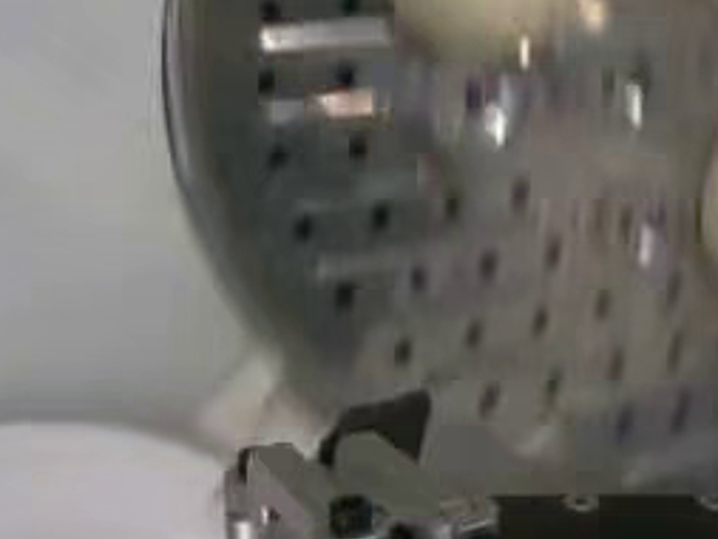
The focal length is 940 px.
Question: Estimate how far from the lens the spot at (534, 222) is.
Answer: 32.1 cm

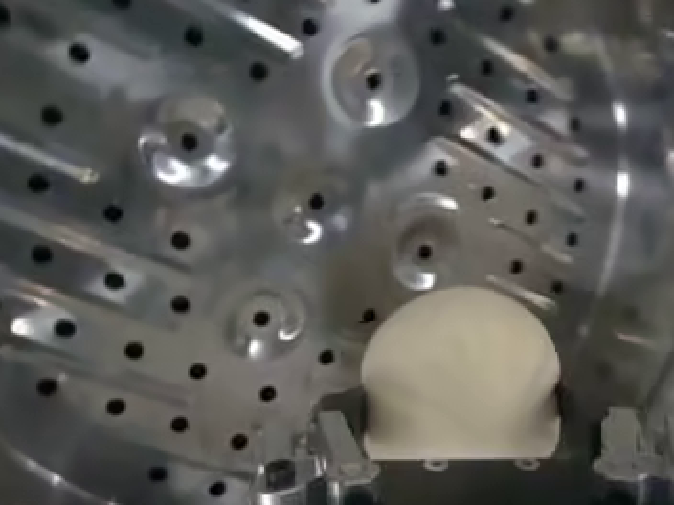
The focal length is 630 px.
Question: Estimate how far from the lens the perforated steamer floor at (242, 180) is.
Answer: 24.3 cm

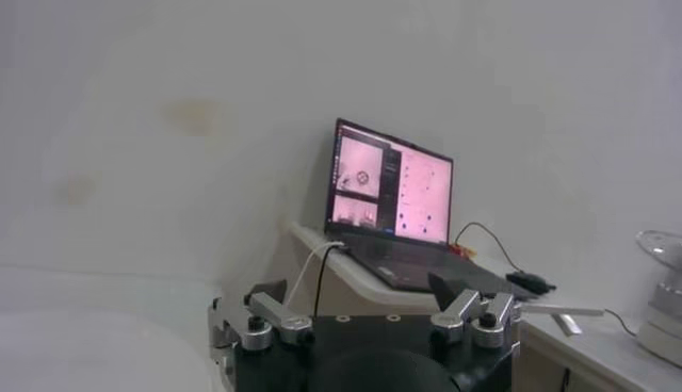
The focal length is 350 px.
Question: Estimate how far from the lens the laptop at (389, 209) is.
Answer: 82.3 cm

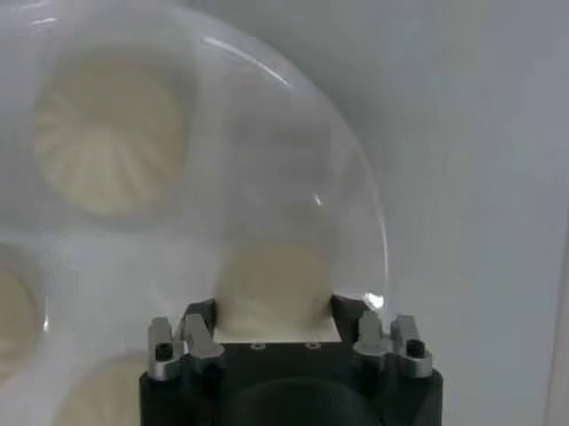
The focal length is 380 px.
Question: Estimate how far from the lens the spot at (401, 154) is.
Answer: 28.0 cm

